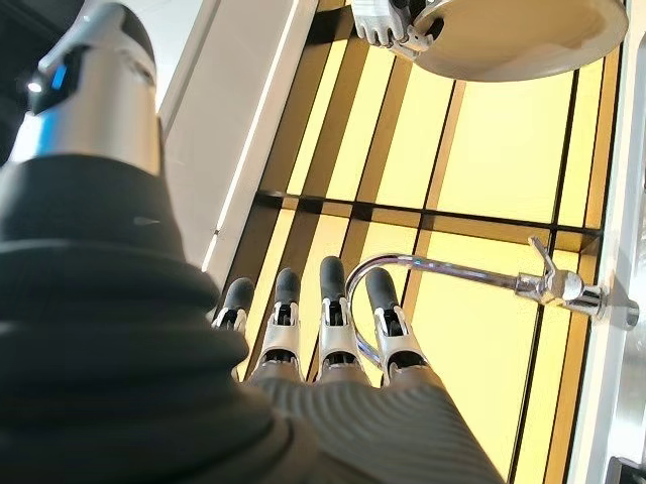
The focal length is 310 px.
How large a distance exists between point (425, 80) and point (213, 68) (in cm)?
56.2

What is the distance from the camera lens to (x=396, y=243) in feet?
2.675

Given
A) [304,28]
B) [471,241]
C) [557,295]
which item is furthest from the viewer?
[304,28]

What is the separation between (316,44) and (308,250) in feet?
2.224

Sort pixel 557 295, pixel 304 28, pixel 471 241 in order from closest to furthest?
1. pixel 557 295
2. pixel 471 241
3. pixel 304 28

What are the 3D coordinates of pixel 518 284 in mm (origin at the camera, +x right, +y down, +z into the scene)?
(366, 106, 539)

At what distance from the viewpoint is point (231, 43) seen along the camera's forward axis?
833mm

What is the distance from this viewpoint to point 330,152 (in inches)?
37.83

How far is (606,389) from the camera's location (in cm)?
44.6

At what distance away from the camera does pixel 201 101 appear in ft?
2.617

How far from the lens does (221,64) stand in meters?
0.822

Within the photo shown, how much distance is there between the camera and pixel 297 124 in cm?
103.8

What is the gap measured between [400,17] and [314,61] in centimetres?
79.9

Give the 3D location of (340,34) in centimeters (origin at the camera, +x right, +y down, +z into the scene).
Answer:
(13.5, -61.4, 105.7)

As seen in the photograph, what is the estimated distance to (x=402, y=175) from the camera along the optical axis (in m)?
0.834

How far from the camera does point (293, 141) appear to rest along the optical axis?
1.032m

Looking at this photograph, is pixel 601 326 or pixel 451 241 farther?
pixel 451 241

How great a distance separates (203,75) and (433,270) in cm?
69.4

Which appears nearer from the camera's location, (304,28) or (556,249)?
(556,249)

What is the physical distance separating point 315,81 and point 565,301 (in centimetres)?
89.9

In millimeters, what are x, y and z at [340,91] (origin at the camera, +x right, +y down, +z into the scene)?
(124, -393, 960)

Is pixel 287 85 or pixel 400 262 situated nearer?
pixel 400 262

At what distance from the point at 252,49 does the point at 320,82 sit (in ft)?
0.913
